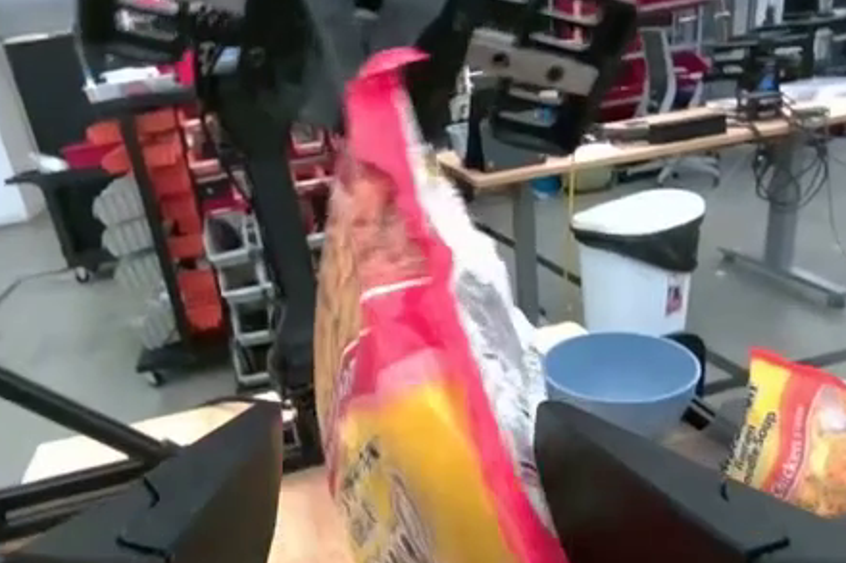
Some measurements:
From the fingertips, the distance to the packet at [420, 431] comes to one centimetre.
